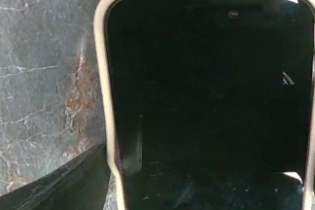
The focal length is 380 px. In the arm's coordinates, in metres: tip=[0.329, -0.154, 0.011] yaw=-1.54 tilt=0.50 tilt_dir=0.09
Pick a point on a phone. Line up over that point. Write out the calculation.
Phone: pixel (209, 148)
Going straight down, the gripper lands at: (210, 152)
Gap right in the picture ≈ 0.000 m
Gap up in the picture ≈ 0.008 m
Picture right, in the arm's axes = (cos(yaw), sin(yaw)) = (cos(-1.54), sin(-1.54)) = (0.031, -1.000)
Picture up, in the arm's axes = (-sin(yaw), cos(yaw)) = (1.000, 0.031)
Move = gap right * picture right + gap up * picture up = 0.000 * (0.031, -1.000) + 0.008 * (1.000, 0.031) = (0.008, 0.000) m
New position = tip + move = (0.329, -0.154) + (0.008, 0.000) = (0.337, -0.154) m
Distance to move = sqrt(0.008^2 + 0.000^2) = 0.008 m
Already lined up (within 0.02 m)? 0.008 < 0.02, so yes
